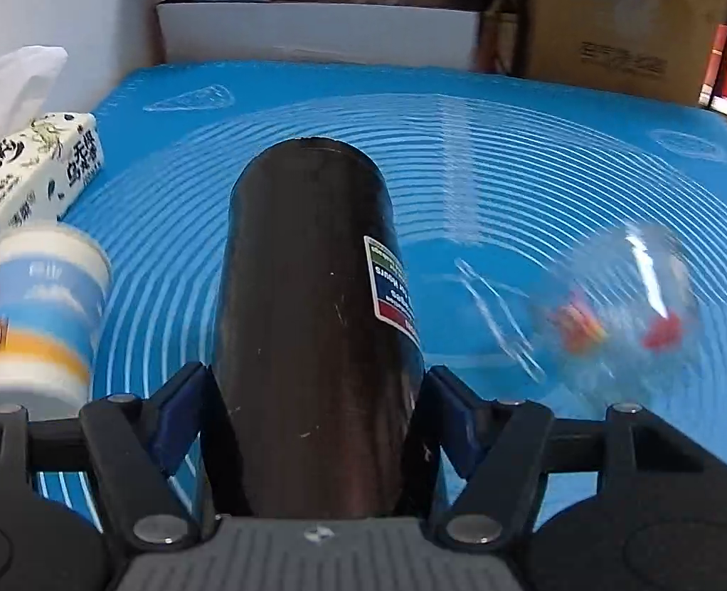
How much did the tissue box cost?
Can't tell the price from a photo.
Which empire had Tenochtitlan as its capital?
The Aztec Empire.
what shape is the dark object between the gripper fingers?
It's a cylinder.
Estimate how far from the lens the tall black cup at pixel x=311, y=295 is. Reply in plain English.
The camera is 0.141 m from the tall black cup at pixel x=311, y=295.
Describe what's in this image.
A black gripper is at a dark cylindrical object on a blue surface with pale curved lines, with a paper cup, a tissue box and a blurry clear container around it.
